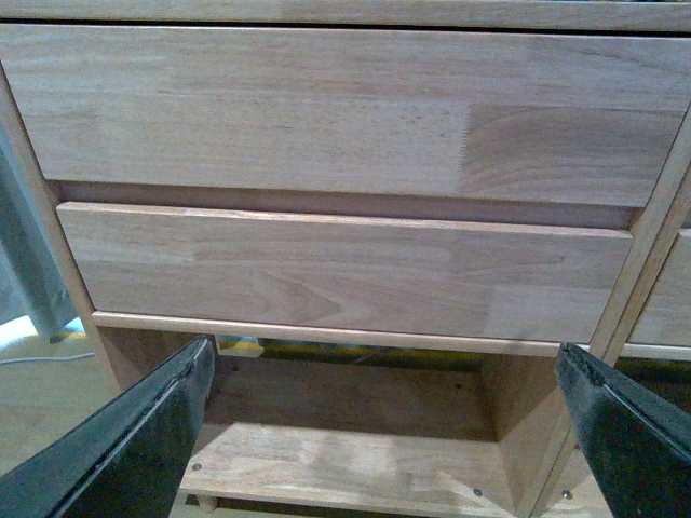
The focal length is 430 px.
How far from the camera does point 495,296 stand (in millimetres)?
428

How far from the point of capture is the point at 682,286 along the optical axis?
41.5cm

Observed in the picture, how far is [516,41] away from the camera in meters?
0.307

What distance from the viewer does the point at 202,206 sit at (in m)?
0.410

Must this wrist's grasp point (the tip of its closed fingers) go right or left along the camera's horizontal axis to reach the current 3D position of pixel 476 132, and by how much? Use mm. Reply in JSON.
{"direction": "right", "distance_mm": 96}

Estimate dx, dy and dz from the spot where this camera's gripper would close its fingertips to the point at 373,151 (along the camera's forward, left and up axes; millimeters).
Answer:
(257, -14, 116)

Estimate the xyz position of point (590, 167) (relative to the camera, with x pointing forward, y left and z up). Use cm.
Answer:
(35.2, -20.2, 8.0)

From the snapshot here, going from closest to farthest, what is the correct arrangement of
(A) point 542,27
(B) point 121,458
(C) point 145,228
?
(B) point 121,458
(A) point 542,27
(C) point 145,228

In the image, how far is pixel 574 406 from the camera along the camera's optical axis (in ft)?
0.307

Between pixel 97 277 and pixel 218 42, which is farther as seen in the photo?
pixel 97 277

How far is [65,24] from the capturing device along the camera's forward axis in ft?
1.089

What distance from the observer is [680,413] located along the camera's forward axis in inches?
2.97

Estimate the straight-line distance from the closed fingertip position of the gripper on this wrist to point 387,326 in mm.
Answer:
363

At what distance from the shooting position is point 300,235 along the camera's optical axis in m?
0.408

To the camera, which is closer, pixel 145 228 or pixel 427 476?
pixel 145 228

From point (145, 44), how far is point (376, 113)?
0.185 m

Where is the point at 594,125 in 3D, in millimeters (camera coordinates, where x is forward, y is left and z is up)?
(334, -195, 109)

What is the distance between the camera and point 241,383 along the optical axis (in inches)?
32.95

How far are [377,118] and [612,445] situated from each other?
0.996ft

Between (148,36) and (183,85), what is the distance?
4.1 centimetres

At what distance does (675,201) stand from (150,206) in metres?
0.473

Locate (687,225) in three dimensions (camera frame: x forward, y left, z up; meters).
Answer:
(0.389, -0.312, 0.037)

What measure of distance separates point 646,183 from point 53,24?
1.620ft

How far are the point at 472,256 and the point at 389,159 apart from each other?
0.405 feet

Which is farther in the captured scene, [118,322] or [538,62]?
[118,322]

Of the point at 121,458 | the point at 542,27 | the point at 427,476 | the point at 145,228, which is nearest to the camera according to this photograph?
the point at 121,458

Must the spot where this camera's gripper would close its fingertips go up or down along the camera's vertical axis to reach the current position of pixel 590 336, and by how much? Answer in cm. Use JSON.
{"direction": "down", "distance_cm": 5.3}
